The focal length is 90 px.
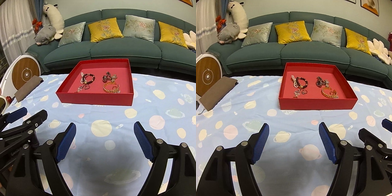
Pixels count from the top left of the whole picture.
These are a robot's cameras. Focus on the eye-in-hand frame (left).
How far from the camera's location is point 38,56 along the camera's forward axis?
39.82 inches

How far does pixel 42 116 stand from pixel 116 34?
1199mm

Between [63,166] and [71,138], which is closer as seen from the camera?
[71,138]

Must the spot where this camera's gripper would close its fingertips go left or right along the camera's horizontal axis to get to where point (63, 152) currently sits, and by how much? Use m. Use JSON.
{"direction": "left", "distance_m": 0.044}

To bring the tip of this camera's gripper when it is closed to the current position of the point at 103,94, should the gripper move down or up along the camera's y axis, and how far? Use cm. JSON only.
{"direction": "up", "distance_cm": 4.6}

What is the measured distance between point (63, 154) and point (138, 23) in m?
1.349

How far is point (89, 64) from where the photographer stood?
1.456ft

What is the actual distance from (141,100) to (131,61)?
0.658 meters

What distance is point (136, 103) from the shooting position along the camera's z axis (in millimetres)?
260

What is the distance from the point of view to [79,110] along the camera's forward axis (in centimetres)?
27.9

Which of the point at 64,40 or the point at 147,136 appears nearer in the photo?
the point at 147,136

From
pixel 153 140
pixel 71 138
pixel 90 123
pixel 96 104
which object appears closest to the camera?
pixel 153 140

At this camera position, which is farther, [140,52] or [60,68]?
[60,68]

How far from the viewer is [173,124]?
184 millimetres

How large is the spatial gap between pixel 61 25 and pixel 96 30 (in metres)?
0.862

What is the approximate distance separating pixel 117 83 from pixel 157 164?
31.8 centimetres

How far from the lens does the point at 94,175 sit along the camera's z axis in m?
0.144

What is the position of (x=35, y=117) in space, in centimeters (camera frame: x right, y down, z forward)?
(-9.6, 2.9, 11.5)

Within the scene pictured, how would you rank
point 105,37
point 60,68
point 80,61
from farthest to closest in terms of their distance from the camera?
point 60,68 → point 105,37 → point 80,61

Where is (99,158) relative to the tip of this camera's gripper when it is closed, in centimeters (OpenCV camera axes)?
(-0.9, 9.6, 4.4)

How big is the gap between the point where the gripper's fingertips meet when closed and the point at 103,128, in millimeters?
104

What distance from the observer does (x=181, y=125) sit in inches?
6.78

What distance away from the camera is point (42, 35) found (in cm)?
88.0

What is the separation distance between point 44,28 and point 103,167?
1620mm

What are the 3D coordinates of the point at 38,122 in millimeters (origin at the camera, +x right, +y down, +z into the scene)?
(-89, 37, 115)

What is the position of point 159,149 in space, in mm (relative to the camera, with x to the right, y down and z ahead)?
(52, 45, 57)

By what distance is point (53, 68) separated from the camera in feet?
3.706
